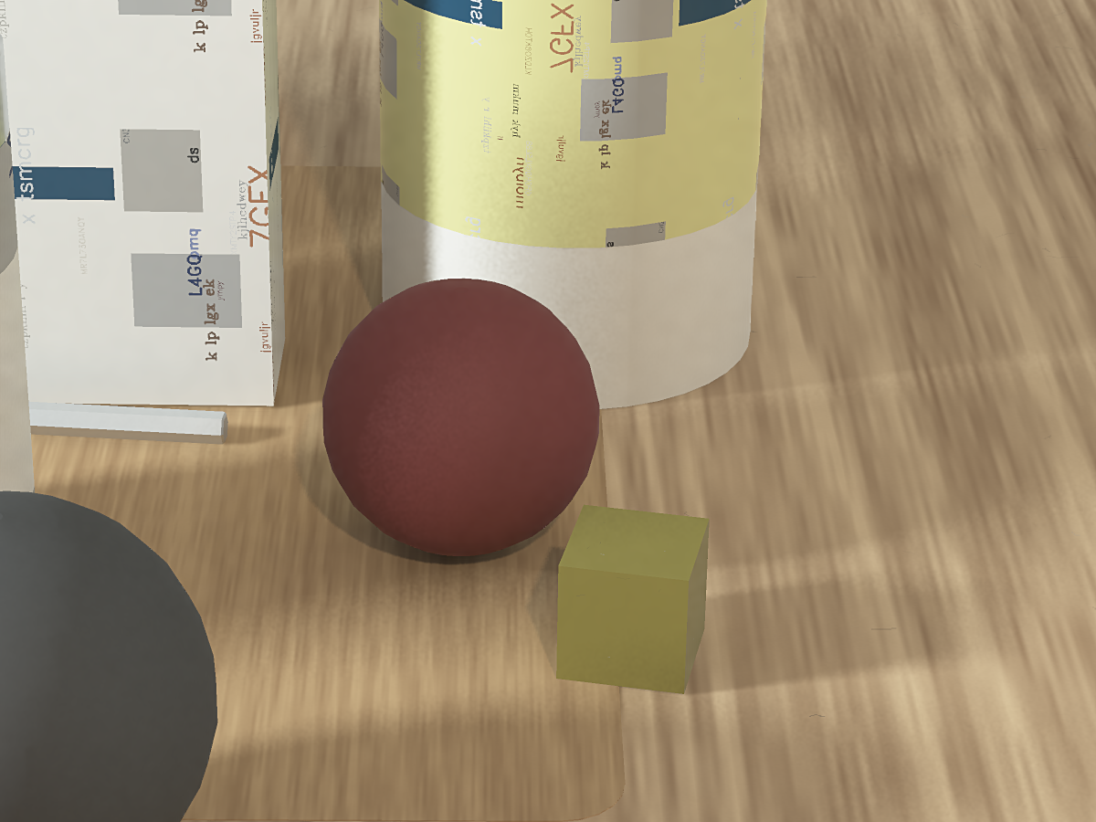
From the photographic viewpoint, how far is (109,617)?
0.488 m

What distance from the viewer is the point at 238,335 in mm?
682

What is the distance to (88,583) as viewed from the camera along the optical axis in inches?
19.27

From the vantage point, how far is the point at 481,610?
2.006 ft

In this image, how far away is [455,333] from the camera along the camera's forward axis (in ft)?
1.974

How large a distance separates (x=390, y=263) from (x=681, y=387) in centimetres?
7.3

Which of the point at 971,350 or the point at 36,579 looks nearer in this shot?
the point at 36,579

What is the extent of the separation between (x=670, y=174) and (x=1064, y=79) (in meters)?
0.254

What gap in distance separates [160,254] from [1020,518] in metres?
0.196

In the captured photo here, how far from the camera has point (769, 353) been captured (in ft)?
2.364

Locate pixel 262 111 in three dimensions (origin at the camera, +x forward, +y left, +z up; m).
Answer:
(0.658, 0.062, 0.064)

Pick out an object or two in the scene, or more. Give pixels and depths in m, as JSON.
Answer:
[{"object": "ball", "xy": [460, 416], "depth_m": 0.597}]

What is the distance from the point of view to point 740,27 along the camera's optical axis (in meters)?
0.672

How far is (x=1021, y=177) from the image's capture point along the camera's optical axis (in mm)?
821

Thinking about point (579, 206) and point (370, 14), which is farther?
point (370, 14)

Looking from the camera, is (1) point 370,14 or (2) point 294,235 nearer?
(2) point 294,235

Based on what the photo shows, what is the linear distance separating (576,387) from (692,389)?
0.313 feet

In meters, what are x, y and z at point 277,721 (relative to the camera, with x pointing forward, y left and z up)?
(0.574, 0.051, -0.058)
